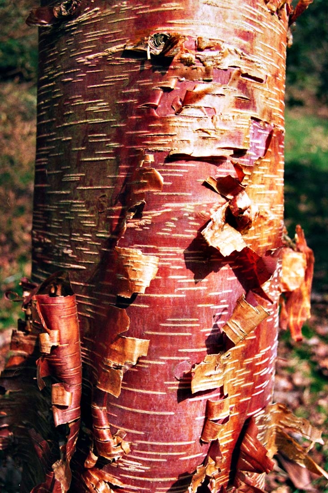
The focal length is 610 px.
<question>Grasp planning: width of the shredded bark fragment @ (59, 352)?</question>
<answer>around 3.8cm</answer>
